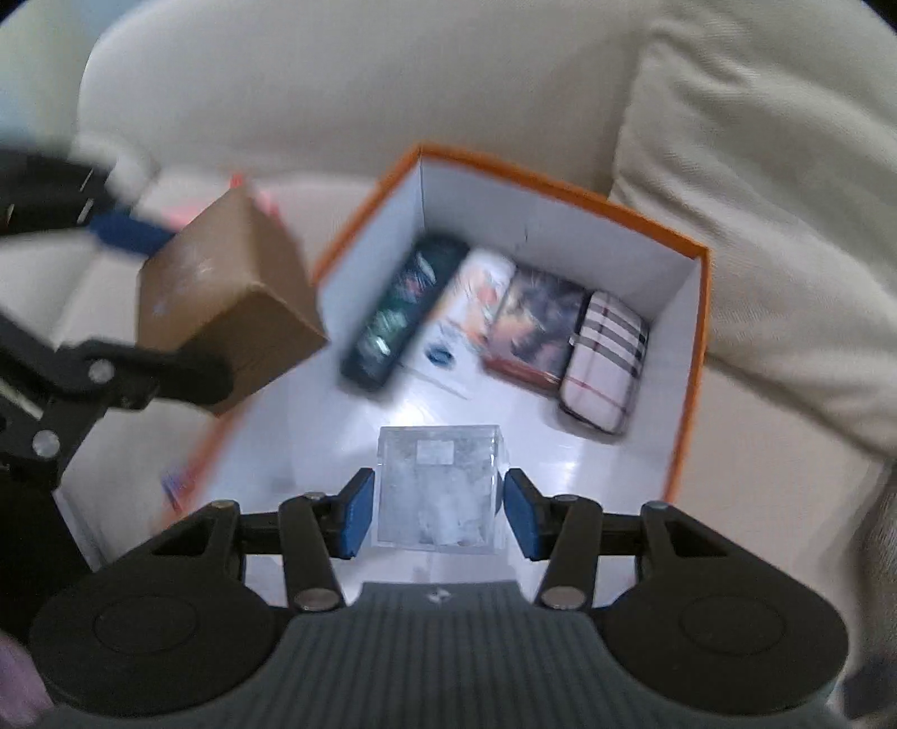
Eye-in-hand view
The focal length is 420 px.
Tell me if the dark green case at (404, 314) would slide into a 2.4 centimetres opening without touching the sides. no
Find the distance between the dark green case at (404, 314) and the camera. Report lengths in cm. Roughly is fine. approx. 31 centimetres
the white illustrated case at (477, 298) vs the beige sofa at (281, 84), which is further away the beige sofa
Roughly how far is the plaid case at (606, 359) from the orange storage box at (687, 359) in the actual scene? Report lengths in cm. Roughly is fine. approx. 8 centimetres
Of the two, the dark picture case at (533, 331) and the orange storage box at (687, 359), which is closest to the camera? the orange storage box
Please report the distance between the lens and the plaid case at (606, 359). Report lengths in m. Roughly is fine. approx. 0.30 metres
